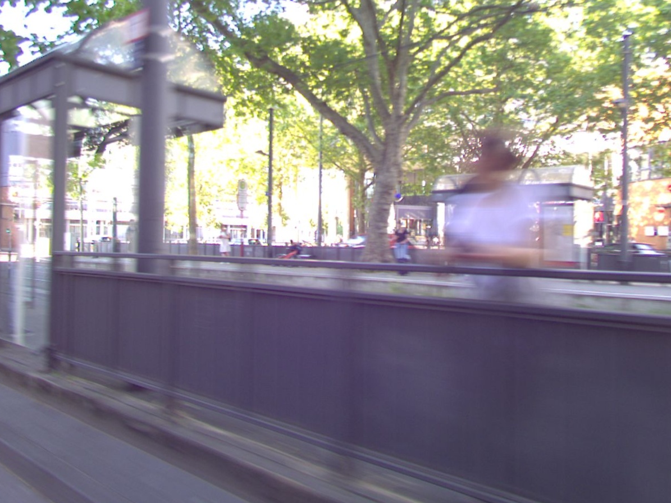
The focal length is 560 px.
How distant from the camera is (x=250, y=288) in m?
14.3

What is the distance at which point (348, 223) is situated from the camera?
71812 mm

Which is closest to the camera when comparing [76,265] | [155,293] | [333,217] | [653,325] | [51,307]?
[76,265]

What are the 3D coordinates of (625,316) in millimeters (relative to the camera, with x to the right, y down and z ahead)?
(3951, 852, 7722)

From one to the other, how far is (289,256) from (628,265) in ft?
5.04

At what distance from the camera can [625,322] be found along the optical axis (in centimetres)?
791

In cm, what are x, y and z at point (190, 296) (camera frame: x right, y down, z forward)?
(-338, 100, 1296)

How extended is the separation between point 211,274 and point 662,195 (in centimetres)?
4358

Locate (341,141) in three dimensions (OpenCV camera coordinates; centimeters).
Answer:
(36, -776, 4019)

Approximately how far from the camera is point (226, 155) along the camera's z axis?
42.4 m

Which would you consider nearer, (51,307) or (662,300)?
(51,307)

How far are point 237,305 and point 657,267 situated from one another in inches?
390

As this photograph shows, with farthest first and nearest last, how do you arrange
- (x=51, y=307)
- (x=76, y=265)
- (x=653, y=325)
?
(x=653, y=325) > (x=51, y=307) > (x=76, y=265)

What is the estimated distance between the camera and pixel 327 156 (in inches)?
1558

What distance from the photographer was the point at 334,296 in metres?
13.1

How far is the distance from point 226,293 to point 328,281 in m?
3.42

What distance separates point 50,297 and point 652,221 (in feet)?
168

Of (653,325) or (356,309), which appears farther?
(356,309)

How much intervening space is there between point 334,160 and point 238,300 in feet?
100

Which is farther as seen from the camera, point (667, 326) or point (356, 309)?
point (356, 309)

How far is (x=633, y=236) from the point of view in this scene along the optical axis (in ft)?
188

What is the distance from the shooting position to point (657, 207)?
4840 centimetres

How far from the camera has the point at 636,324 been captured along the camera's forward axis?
914cm
